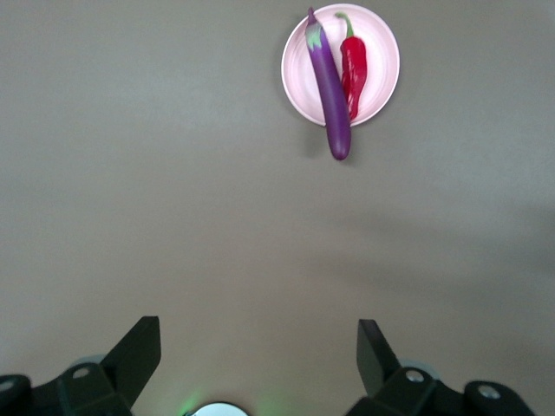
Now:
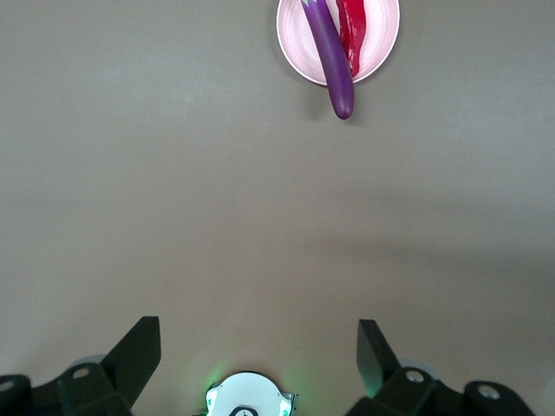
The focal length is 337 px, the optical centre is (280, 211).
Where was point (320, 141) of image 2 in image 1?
[315, 178]
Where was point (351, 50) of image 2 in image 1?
[351, 95]
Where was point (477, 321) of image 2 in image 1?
[457, 367]
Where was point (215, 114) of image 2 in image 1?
[214, 143]
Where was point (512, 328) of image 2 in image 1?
[491, 377]
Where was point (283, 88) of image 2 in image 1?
[282, 124]
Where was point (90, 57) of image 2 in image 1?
[97, 77]
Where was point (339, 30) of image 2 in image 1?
[341, 75]
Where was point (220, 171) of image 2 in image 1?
[214, 198]
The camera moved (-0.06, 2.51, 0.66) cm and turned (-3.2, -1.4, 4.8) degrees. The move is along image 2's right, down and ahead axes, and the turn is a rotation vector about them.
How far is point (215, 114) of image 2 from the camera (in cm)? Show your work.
In image 1: (214, 143)
Lens distortion: small
With the camera's turn undone = (214, 143) rotated by (3.2, 1.4, -4.8) degrees = (215, 129)
Disparity in y = 129 − 114 = 15 px
Pixels from centre = 129 − 211 = -82 px
Depth = (focal length × move down − pixels from centre × move ahead) ÷ disparity = (337 × 2.51 − (-82) × 0.66) ÷ 15 = (845.87 − (-54.12)) ÷ 15 = 899.99 ÷ 15 = 60.0 cm
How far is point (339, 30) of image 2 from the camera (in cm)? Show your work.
In image 1: (341, 75)
Lens distortion: small
With the camera's turn undone = (341, 75) rotated by (3.2, 1.4, -4.8) degrees = (338, 47)
Disparity in y = 47 − 30 = 17 px
Pixels from centre = 47 − 211 = -164 px
Depth = (focal length × move down − pixels from centre × move ahead) ÷ disparity = (337 × 2.51 − (-164) × 0.66) ÷ 17 = (845.87 − (-108.24)) ÷ 17 = 954.11 ÷ 17 = 56.1 cm
